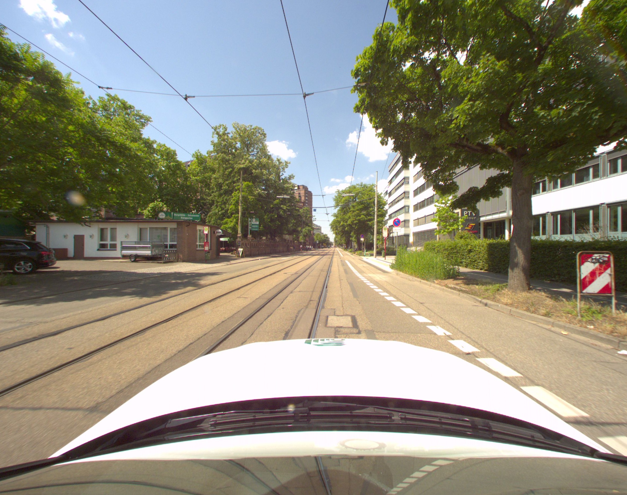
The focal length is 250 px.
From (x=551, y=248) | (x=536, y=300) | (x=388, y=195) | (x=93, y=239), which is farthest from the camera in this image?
(x=388, y=195)

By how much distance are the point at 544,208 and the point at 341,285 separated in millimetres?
20191

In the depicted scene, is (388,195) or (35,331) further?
(388,195)

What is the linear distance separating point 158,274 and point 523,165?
16.5m

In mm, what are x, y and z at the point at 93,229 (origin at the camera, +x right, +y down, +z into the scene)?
(-18425, -1492, 21611)

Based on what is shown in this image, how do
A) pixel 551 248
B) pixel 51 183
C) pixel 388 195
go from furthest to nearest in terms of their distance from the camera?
1. pixel 388 195
2. pixel 51 183
3. pixel 551 248

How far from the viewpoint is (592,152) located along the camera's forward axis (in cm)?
500

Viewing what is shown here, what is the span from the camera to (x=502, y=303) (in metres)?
6.29

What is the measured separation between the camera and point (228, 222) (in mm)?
36090

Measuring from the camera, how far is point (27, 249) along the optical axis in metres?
12.3

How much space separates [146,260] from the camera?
21.0 m

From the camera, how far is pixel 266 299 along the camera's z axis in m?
7.31

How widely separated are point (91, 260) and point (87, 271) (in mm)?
8259

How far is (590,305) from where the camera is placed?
580 centimetres

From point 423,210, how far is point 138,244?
43.7m

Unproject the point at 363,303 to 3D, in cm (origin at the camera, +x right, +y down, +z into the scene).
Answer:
(135, 146, 661)

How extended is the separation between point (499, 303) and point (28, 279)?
56.6ft

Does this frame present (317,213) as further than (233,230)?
No

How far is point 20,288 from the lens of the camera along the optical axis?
886cm

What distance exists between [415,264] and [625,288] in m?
7.09

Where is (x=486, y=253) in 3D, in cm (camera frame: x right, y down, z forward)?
(980, 34, 1378)

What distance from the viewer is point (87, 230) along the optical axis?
2172cm
